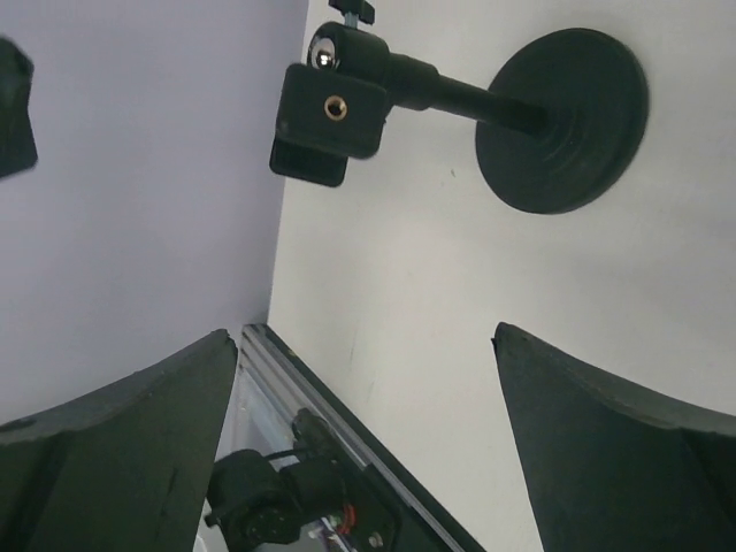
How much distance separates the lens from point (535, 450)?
4.54 inches

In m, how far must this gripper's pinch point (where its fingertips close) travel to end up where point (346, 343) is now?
0.347

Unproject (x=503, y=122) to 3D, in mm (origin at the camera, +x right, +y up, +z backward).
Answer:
(78, 93, -259)

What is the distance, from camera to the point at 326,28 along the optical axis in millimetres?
178

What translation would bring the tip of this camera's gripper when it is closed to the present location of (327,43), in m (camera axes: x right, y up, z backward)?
(-0.015, 0.113, -0.028)

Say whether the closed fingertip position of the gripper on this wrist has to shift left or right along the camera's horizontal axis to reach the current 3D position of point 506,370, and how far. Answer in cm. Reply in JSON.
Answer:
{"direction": "right", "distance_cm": 4.4}

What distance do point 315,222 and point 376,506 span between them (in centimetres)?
31.7

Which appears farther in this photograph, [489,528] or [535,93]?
[489,528]

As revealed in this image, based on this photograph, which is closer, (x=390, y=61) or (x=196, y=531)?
(x=196, y=531)

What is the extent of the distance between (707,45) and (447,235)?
0.639 ft

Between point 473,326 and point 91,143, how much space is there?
1.576 feet

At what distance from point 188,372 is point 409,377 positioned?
31.8 centimetres

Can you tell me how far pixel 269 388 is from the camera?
658mm

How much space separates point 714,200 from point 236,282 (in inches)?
23.89

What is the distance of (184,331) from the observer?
2.215ft

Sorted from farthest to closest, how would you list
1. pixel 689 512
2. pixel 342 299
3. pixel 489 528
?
pixel 342 299
pixel 489 528
pixel 689 512

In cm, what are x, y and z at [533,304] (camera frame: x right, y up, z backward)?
(11.2, -1.5, -30.5)

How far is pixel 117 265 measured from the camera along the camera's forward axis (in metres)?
0.584

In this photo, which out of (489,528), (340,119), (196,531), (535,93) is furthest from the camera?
(489,528)

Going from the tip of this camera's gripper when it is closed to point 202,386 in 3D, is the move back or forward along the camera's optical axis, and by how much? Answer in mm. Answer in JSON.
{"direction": "back", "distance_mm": 29}

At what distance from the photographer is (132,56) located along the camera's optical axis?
20.08 inches

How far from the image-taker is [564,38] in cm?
26.8

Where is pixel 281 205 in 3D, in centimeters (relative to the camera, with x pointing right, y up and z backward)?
(-12.0, 10.5, -61.2)

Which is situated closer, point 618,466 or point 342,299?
point 618,466

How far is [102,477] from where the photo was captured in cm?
7.6

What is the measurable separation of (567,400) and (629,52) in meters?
0.233

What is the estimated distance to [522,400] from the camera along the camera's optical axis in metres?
0.124
